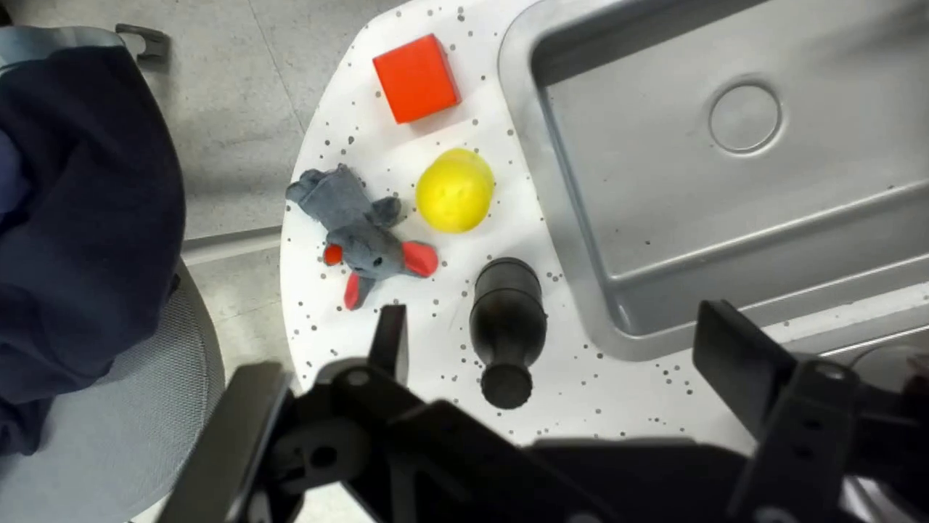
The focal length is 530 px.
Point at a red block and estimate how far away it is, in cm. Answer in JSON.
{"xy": [415, 78], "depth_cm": 23.1}
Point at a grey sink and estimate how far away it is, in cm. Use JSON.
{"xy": [599, 327], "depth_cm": 27.8}
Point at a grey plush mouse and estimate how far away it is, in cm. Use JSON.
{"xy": [362, 240], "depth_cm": 24.5}
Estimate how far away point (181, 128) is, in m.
0.862
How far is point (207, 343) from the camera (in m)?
0.467
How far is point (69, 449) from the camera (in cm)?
46.3
